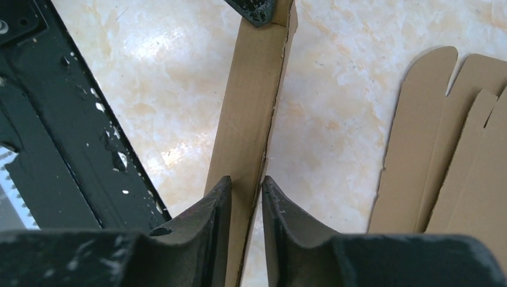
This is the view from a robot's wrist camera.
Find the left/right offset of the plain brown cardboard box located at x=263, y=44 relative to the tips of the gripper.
right 10 millimetres
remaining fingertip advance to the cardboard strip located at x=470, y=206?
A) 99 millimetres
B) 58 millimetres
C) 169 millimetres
B
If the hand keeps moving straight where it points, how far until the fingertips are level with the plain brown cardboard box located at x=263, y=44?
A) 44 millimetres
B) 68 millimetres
B
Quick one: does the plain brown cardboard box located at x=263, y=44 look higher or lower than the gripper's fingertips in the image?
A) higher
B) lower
A
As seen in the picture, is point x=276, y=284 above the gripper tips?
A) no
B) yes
A
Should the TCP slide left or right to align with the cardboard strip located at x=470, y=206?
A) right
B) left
A
